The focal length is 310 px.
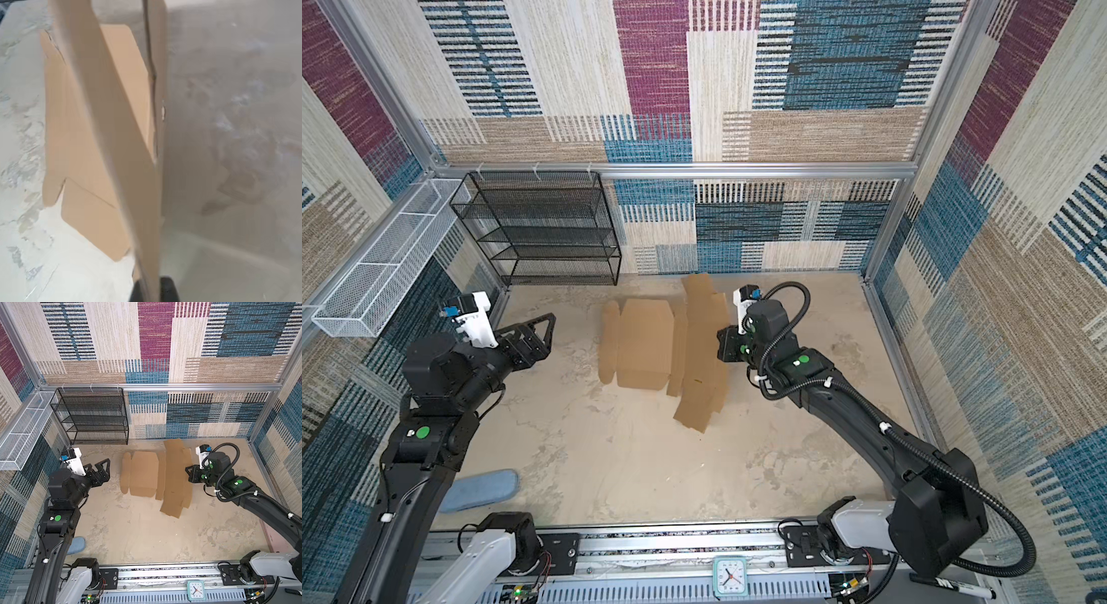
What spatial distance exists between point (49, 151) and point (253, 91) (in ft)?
0.972

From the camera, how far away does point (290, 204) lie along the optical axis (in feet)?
0.980

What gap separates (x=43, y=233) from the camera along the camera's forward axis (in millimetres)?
427

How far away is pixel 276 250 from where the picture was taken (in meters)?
0.292

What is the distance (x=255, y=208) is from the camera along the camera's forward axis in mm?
312

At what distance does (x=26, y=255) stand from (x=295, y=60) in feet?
1.343

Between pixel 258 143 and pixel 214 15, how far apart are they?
0.192m

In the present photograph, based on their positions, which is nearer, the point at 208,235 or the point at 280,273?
the point at 280,273

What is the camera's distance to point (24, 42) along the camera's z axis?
0.625m

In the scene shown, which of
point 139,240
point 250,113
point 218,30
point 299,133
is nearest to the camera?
point 139,240

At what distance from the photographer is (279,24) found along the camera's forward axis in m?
0.368

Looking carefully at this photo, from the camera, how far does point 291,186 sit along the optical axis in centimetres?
30.4

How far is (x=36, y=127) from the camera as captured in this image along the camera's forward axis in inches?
20.15

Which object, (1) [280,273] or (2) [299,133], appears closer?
(1) [280,273]

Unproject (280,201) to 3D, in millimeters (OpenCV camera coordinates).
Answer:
(125, 45, 304)

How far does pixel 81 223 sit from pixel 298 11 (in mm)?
363

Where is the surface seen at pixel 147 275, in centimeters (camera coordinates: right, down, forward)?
(-0.1, 3.1, 8.7)

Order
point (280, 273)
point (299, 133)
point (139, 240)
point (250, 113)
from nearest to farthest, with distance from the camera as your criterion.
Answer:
1. point (139, 240)
2. point (280, 273)
3. point (299, 133)
4. point (250, 113)

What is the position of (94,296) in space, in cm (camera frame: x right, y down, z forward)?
(-6.3, 15.1, 36.1)

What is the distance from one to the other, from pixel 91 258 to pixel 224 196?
0.172 metres

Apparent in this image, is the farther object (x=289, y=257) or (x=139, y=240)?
(x=289, y=257)

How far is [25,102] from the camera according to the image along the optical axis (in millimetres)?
550
